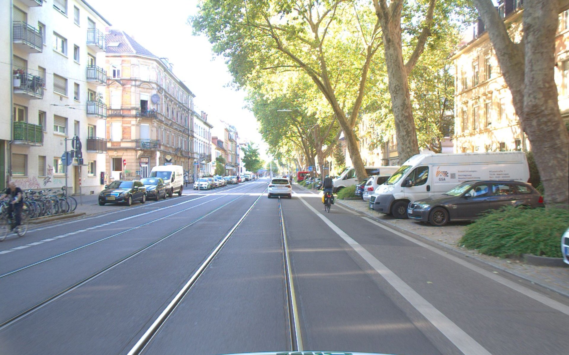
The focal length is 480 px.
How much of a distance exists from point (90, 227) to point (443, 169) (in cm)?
1291

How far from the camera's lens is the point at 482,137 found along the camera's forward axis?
39.8 metres

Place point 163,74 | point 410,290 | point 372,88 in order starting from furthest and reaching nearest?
1. point 163,74
2. point 372,88
3. point 410,290

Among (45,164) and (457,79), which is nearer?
(45,164)

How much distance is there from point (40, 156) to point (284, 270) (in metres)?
27.6

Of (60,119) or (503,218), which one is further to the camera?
(60,119)

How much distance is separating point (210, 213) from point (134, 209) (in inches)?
291

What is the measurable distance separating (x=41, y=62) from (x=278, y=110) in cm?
3187

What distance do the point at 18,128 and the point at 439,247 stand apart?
2481 cm

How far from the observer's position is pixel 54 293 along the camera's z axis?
21.1 feet

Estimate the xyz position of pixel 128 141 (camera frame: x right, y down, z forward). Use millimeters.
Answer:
(-18982, -3777, 56483)

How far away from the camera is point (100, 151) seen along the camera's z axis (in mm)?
38361

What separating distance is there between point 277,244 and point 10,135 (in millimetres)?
22189

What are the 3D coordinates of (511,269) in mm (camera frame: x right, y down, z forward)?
(3925, 1603, 8429)

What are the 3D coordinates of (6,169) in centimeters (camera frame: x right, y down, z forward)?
(-1564, -25, 2648)

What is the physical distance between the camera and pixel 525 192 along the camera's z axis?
16.0 m

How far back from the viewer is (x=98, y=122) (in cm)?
4023

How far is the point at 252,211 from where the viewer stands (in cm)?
2104

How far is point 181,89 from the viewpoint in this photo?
75769 millimetres

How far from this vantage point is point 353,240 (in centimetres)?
1181

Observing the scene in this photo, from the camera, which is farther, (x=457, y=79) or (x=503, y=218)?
(x=457, y=79)

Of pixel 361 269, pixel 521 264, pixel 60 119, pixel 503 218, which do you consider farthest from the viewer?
pixel 60 119

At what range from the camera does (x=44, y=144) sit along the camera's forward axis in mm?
30731
